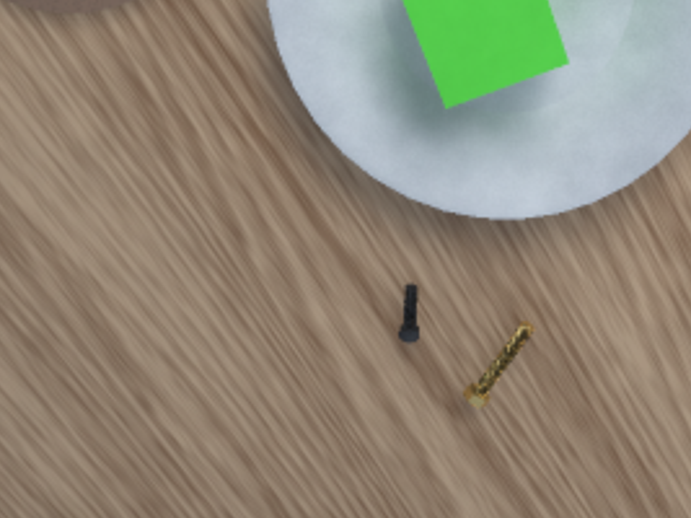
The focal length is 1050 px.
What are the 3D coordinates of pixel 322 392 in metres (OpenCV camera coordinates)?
(-0.008, 0.052, 0.417)

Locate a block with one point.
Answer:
[482,14]

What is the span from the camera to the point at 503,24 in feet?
1.022

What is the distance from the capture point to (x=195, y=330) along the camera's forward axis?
41.3cm

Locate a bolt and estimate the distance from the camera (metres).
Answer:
(410, 317), 0.394 metres

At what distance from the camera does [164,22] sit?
0.370 m

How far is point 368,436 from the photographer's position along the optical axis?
0.423m

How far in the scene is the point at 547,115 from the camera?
0.359m

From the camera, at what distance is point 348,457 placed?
42.7 centimetres

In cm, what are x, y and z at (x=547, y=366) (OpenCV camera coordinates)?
(7.9, 4.2, 40.2)

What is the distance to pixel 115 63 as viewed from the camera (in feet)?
1.238

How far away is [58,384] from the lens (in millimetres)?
429
